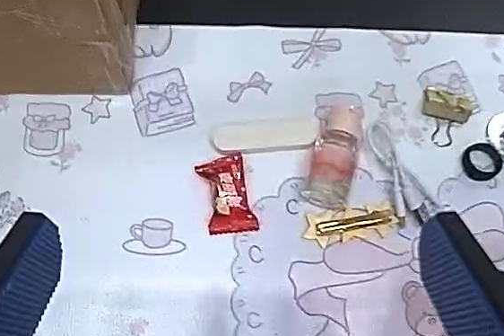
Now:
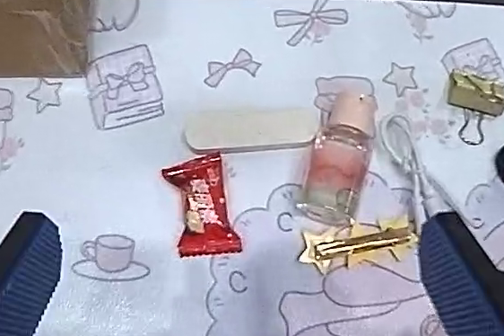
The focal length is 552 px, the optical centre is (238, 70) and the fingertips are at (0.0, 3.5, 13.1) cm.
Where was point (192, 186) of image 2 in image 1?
[219, 178]
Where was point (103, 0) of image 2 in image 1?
[143, 31]
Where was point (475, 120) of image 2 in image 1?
[445, 127]
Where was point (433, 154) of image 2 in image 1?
[409, 153]
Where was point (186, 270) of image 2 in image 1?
[215, 245]
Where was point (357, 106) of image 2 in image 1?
[348, 115]
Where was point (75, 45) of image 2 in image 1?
[126, 68]
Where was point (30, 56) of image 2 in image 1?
[87, 77]
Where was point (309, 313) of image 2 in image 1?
[312, 278]
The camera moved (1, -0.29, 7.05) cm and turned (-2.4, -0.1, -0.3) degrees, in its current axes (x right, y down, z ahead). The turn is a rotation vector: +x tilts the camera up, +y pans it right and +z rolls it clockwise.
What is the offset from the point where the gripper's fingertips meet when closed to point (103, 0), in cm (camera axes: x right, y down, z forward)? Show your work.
Same point in image 1: (143, 31)
Lens distortion: small
Without the rotation = (143, 31) rotated by (2.4, 0.1, 0.3) degrees = (144, 7)
Disparity in x = 144 − 103 = 41 px
Pixels from centre = 144 − 238 = -94 px
Depth = (focal length × move right − pixels from centre × move ahead) ÷ disparity = (552 × 1 − (-94) × 7.05) ÷ 41 = (552 − (-662.7)) ÷ 41 = 1214.7 ÷ 41 = 29.6 cm
Right of the camera ≈ -7.4 cm
Down from the camera ≈ -3.9 cm
Offset = (right, down, depth) − fingertips = (-7.4, -3.9, 29.6) − (0.0, 3.5, 13.1) = (-7.4, -7.4, 16.5) cm
Between the fingers? no
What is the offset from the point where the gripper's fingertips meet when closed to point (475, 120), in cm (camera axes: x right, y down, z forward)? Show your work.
Same point in image 1: (445, 127)
Lens distortion: too large to triangulate
Depth ≈ 27.2 cm
Right of the camera ≈ 12.5 cm
Down from the camera ≈ 2.6 cm
Offset = (right, down, depth) − fingertips = (12.5, 2.6, 27.2) − (0.0, 3.5, 13.1) = (12.5, -0.9, 14.1) cm
Between the fingers? no
